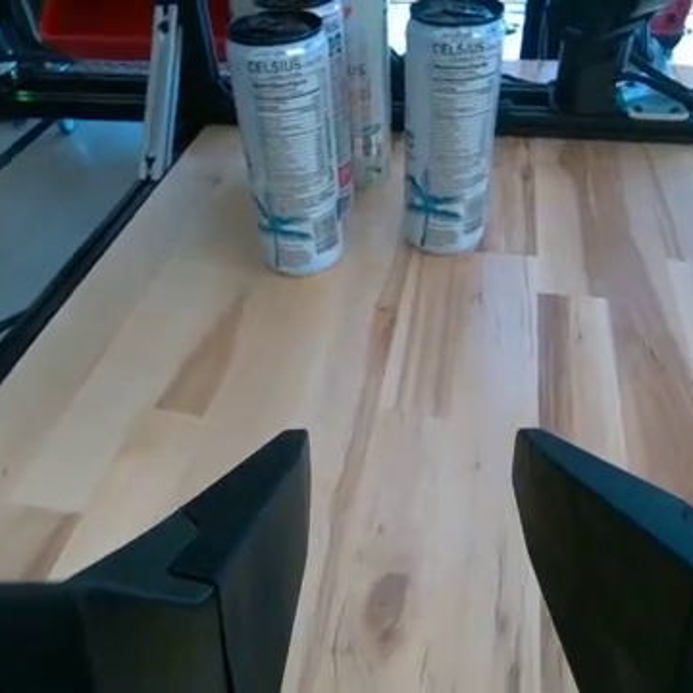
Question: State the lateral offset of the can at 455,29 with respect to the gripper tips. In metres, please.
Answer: 0.038 to the right

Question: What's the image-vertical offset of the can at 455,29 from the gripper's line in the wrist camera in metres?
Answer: 0.098 up

